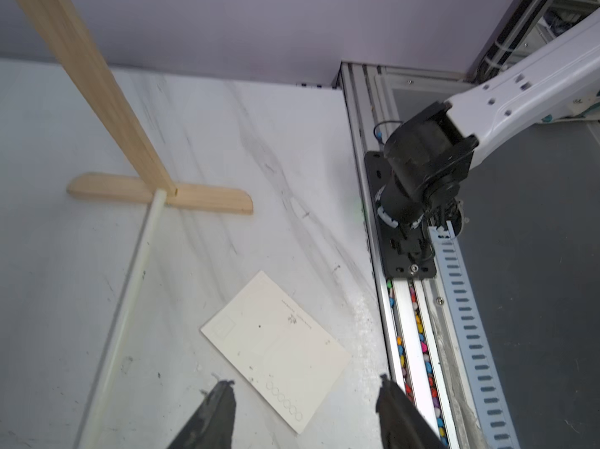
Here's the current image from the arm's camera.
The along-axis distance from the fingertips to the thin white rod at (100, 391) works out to 12.0 centimeters.
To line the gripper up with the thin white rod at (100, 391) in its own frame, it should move 20.5 centimeters to the left and 16.3 centimeters down.
